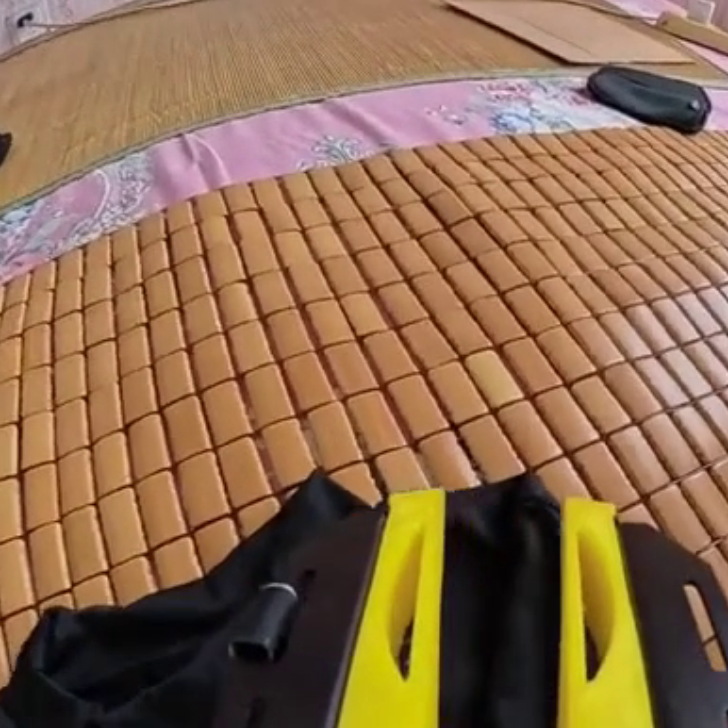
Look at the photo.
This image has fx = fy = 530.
In the depth comparison of the spot at pixel (481,170) and the spot at pixel (219,461), the closer one is the spot at pixel (219,461).
In the depth comparison of the spot at pixel (685,142) and the spot at pixel (278,483), the closer one is the spot at pixel (278,483).
In the depth comparison of the spot at pixel (387,102) and the spot at pixel (562,214), the closer one is the spot at pixel (562,214).
From the lens, the spot at pixel (229,600) is about 222 millimetres away.
